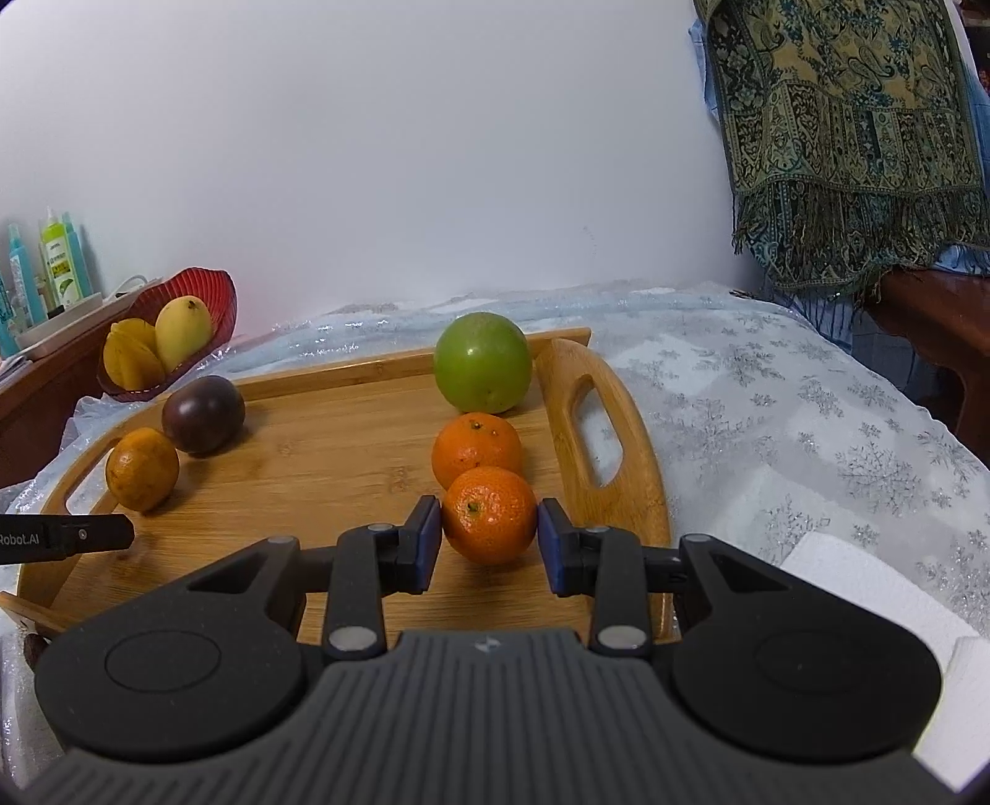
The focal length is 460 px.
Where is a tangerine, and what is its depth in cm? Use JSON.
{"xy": [489, 507], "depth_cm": 13.3}
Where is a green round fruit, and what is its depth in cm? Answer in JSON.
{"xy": [482, 365], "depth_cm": 24.6}
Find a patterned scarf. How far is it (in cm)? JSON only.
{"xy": [851, 146], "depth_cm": 42.3}
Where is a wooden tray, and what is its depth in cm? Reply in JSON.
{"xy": [331, 451], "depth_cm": 26.4}
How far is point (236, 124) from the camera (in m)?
0.540
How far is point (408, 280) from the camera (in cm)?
66.3
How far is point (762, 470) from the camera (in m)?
0.206
